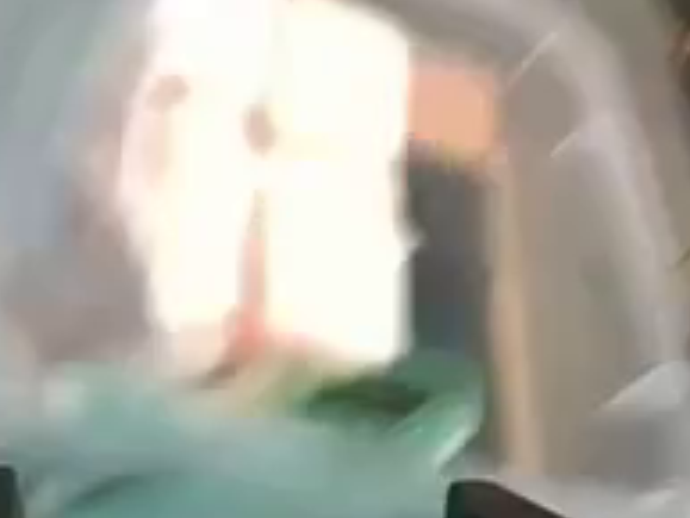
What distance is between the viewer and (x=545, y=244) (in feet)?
1.14

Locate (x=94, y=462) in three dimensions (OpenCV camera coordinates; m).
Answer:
(-0.053, 0.043, 0.236)

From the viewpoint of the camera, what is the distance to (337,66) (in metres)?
0.34

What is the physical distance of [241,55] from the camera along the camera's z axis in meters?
0.32

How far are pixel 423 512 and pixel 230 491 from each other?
0.04 metres

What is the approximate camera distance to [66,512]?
0.26m

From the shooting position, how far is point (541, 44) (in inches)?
14.74

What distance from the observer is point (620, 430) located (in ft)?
0.96

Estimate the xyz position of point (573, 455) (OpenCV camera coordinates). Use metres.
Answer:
(0.056, 0.050, 0.300)

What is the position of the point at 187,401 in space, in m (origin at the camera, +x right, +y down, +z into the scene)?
(-0.031, 0.028, 0.222)

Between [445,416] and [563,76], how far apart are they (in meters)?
0.16

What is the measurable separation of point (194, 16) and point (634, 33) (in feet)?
8.43

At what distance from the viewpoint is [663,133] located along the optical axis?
8.372 ft

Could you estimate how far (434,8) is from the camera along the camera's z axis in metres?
0.37

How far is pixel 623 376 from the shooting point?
11.96 inches
